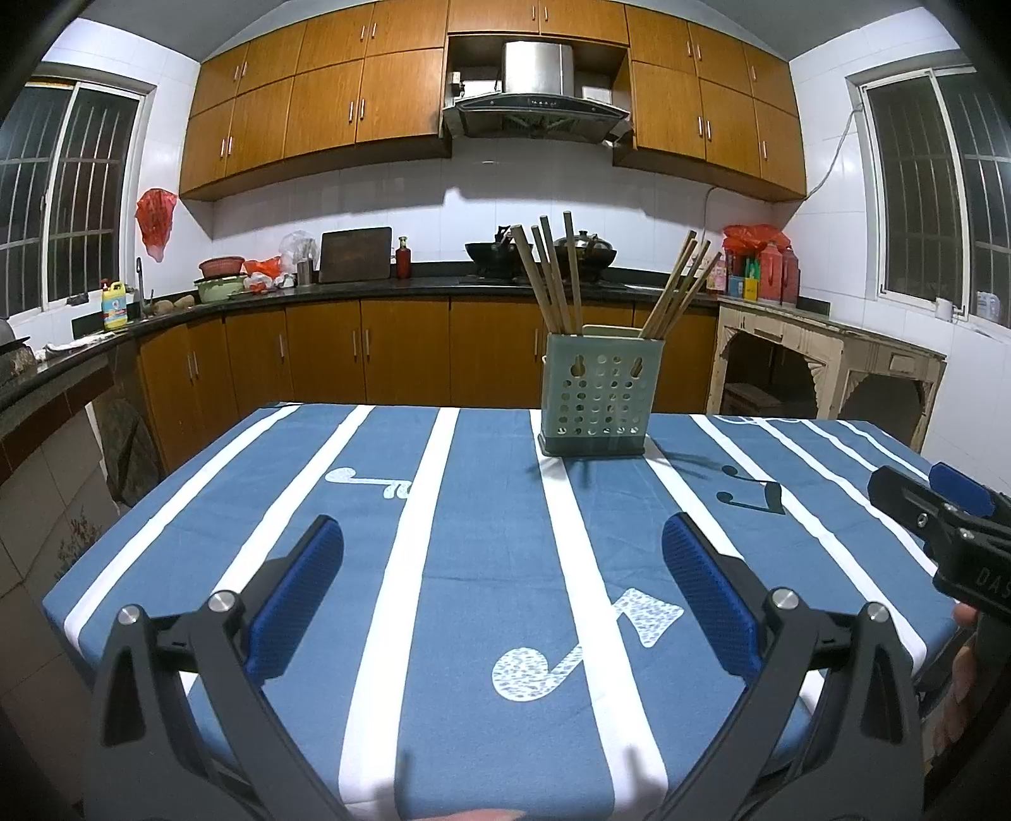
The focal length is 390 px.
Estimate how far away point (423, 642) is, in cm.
20.5
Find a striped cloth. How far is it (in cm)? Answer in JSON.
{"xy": [500, 645], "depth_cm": 20.7}
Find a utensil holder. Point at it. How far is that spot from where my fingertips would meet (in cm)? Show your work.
Where the fingertips would meet: at (503, 513), depth ≈ 13.1 cm
Utensil holder: at (598, 386), depth ≈ 42.2 cm
Ahead = object depth − fingertip depth = 42.2 − 13.1 = 29.1 cm
Right of the fingertips ≈ 10.5 cm
Down from the fingertips ≈ -6.3 cm
Total distance = √(ahead² + right² + down²) = √(29.1² + 10.5² + (-6.3)²) = 31.6 cm
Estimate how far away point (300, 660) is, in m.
0.176
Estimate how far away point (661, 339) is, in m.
0.407
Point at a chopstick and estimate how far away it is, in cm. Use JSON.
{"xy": [531, 275], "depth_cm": 35.7}
